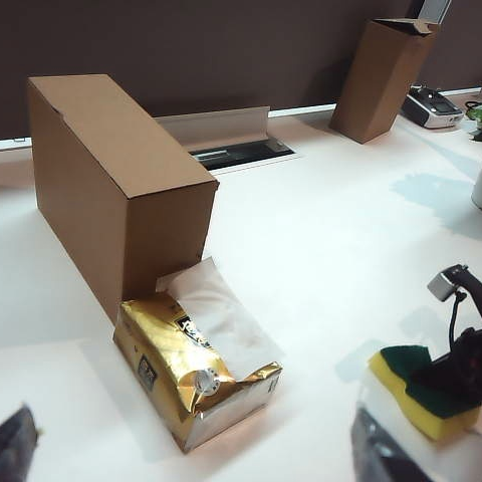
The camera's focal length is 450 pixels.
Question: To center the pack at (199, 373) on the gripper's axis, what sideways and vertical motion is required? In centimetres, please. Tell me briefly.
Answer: It's 2.4 cm left and 20.2 cm down.

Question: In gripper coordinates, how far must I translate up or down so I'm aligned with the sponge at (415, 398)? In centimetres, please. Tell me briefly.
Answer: The gripper should go 29.0 cm down.

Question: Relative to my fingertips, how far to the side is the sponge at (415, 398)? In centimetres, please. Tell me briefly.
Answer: Something like 19.1 cm right.

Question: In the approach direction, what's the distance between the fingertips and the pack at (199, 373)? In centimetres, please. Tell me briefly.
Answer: Something like 21.6 cm.

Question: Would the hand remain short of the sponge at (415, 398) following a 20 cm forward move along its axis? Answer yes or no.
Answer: Yes

